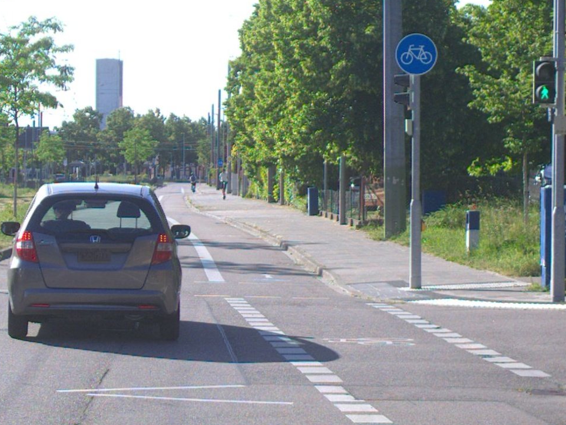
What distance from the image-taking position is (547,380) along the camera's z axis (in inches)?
650

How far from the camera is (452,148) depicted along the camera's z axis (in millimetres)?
54731

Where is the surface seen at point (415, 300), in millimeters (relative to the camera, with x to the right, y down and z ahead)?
(1808, 1198, 27749)

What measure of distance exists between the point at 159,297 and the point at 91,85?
123ft

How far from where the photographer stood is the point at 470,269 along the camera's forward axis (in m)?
35.4

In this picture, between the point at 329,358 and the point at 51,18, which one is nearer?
the point at 329,358

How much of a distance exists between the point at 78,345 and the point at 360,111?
123 feet

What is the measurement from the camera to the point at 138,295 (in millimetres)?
18365

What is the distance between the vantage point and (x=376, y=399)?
587 inches

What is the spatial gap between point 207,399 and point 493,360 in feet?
15.2

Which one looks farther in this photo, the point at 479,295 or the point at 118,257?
the point at 479,295

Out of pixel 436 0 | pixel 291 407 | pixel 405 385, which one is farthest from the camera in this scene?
pixel 436 0

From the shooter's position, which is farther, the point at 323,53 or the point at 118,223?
the point at 323,53

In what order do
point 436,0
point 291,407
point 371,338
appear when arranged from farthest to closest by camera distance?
point 436,0 → point 371,338 → point 291,407

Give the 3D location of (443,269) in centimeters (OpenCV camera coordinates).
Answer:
(283, 100, 3579)

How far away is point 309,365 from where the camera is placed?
17.6 m

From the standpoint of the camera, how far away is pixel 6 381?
1573cm

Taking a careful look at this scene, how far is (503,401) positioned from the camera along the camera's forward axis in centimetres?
1501

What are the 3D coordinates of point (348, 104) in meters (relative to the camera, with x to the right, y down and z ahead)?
(1.83, -2.98, 56.49)

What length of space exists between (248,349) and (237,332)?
211cm

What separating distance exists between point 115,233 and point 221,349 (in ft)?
5.49

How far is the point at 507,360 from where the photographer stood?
1848 cm

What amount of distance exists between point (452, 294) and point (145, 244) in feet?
37.1
